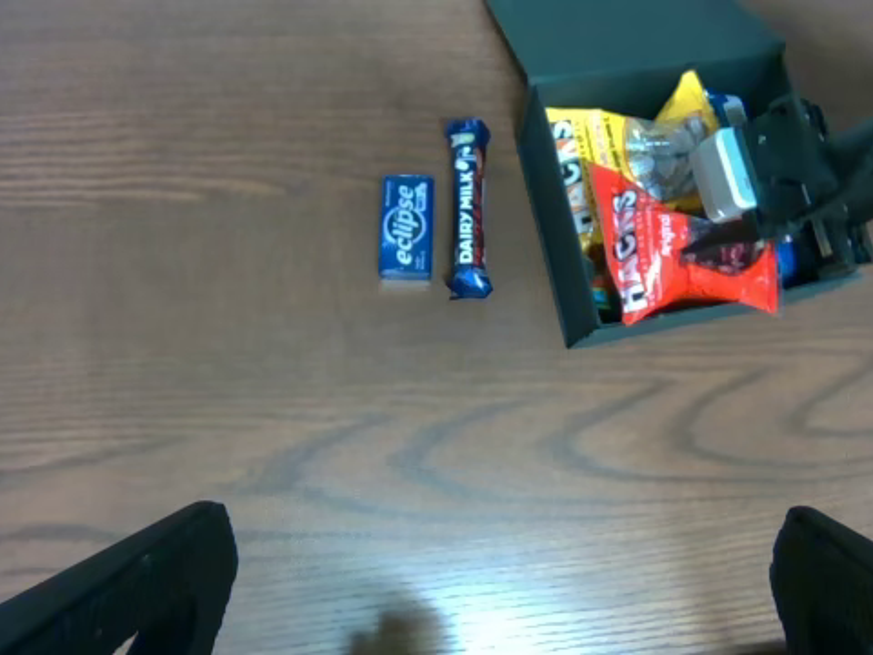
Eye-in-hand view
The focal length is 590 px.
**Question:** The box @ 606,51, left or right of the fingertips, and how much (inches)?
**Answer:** right: 3.1 in

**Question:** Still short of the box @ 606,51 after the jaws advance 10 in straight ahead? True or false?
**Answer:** true

